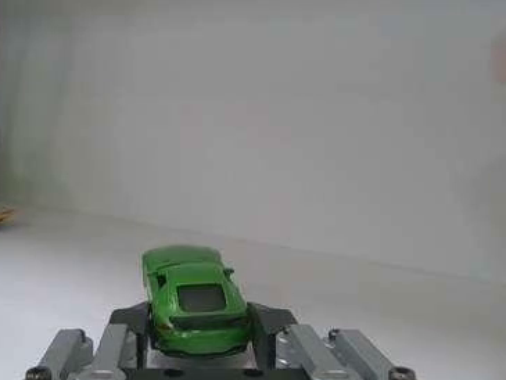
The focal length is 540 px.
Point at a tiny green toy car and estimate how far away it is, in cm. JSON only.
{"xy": [197, 304], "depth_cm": 21.4}
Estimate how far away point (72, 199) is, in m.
0.471
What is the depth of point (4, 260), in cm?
33.8
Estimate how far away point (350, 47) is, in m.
0.311
